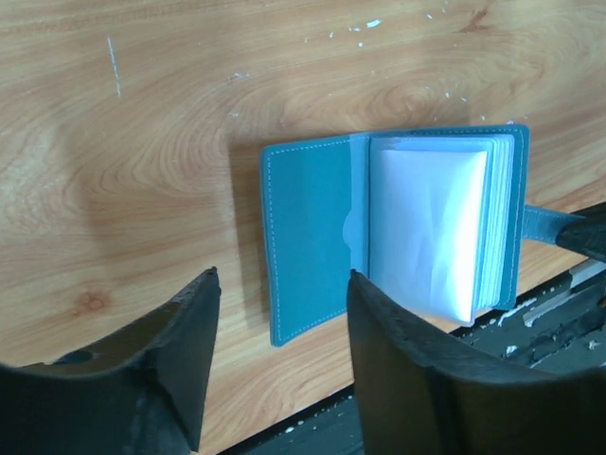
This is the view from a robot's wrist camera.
What distance along the pointing axis separates the jaws from the narrow blue strap located at [543, 222] (mm)? Return JSON.
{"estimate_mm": 59}
does the gripper need to shift right to line up with the narrow blue strap located at [543, 222]
Return JSON.
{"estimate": true}
